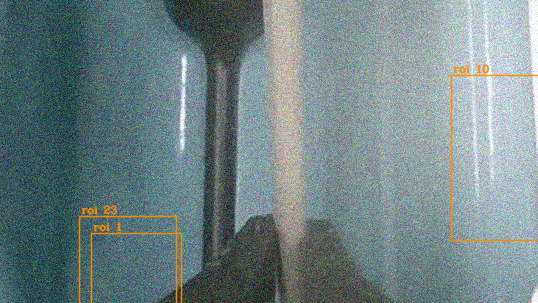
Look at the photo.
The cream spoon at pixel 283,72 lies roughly 48 millimetres from the fingertips.
